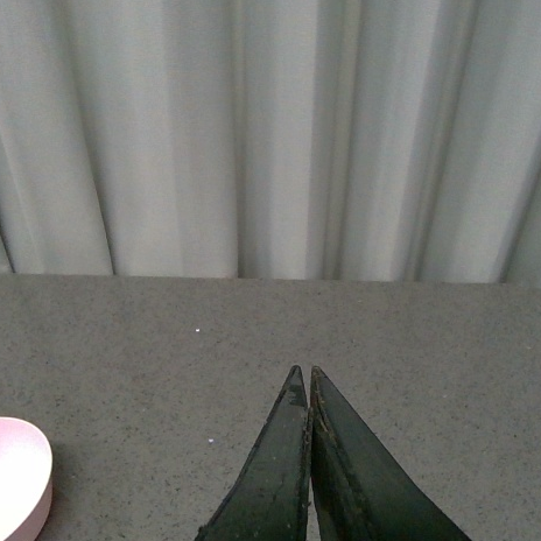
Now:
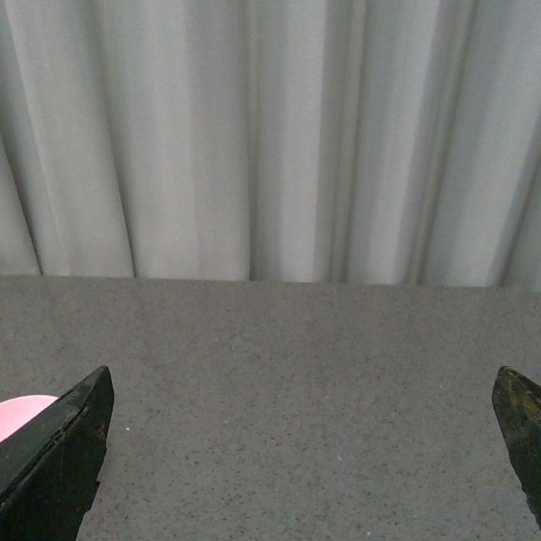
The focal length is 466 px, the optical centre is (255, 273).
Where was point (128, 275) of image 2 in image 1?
[107, 273]
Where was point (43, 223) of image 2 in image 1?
[12, 217]
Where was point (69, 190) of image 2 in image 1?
[38, 182]
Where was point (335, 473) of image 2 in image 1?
hidden
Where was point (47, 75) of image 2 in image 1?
[7, 53]
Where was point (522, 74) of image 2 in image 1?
[535, 53]
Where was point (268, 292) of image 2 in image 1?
[258, 290]
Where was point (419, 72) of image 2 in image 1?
[421, 51]
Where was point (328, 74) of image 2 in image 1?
[321, 53]
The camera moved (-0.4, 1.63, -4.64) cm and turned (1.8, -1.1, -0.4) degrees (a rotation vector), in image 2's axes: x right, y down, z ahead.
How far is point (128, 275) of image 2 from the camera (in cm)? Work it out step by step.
In image 1: (107, 273)
Lens distortion: small
Without the rotation = (107, 273) rotated by (-1.8, 1.1, 0.4) degrees = (117, 287)
Shift in y = 287 − 275 = 12 px
Pixels from centre = 287 − 273 = 14 px
Depth = (focal length × move down − pixels from centre × move ahead) / shift = (466 × 1.63 − 14 × (-4.64)) / 12 = (759.58 − (-64.96)) / 12 = 824.54 / 12 = 68.7 cm
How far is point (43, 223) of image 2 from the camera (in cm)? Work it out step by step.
In image 1: (12, 217)
Lens distortion: small
Without the rotation = (12, 217) rotated by (-1.8, 1.1, 0.4) degrees = (24, 231)
Shift in x = 24 − 43 = -19 px
Pixels from centre = 24 − 255 = -231 px
Depth = (focal length × move right − pixels from centre × move ahead) / shift = (466 × (-0.4) − (-231) × (-4.64)) / (-19) = (-186.4 − 1071.84) / (-19) = -1258.24 / (-19) = 66.2 cm
